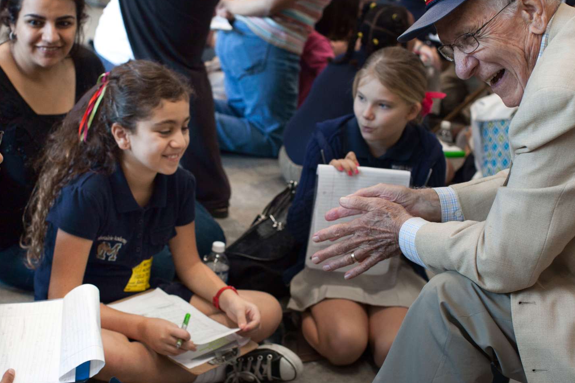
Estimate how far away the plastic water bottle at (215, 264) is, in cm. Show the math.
Opposite edges: (217, 241), (224, 282)
Actual size ≈ 14.3 cm
Size in pixels = √((224 − 217)² + (282 − 241)²) = 42 px
Focal length ≈ 700 px
Distance from the camera = focal length × actual size / size in pixels = 700 × 14.3 / 42 = 238.3 cm
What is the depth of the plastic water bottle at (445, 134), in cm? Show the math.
Opposite edges: (443, 120), (447, 144)
Actual size ≈ 13.7 cm
Size in pixels = √((447 − 443)² + (144 − 120)²) = 24 px
Distance from the camera = focal length × actual size / size in pixels = 700 × 13.7 / 24 = 399.6 cm
